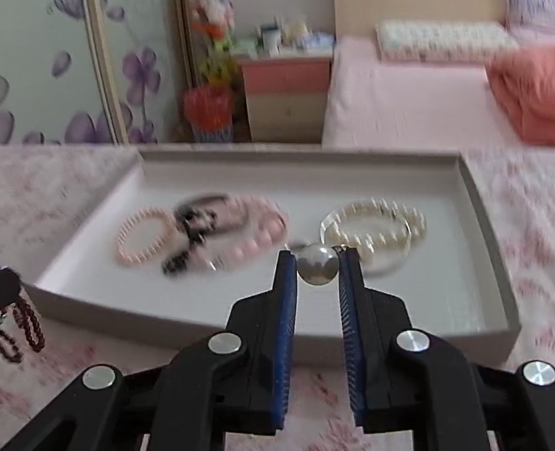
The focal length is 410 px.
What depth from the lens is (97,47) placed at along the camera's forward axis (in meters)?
1.45

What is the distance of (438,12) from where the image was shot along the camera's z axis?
181.5 cm

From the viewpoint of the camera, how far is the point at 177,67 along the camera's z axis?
217.8 centimetres

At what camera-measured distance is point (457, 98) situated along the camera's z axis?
129.4 cm

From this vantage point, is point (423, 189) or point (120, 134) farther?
point (120, 134)

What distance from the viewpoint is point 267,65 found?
1.90 meters

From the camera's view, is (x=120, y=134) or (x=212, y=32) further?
(x=212, y=32)

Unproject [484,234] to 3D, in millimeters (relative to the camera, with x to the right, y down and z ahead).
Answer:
(148, 10, 273)

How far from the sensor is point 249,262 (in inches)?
12.34

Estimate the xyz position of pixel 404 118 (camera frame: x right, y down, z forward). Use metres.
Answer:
(0.391, -0.327, 1.203)

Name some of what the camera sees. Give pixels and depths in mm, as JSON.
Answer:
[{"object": "silver ball", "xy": [317, 263], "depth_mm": 123}]

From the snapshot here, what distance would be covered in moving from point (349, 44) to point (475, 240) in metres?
1.88

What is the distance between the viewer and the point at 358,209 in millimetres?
342

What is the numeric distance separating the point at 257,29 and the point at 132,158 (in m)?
1.99

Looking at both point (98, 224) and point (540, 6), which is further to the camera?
point (540, 6)

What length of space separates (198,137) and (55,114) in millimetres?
895

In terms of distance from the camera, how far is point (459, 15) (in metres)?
1.80

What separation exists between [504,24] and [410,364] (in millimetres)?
2311
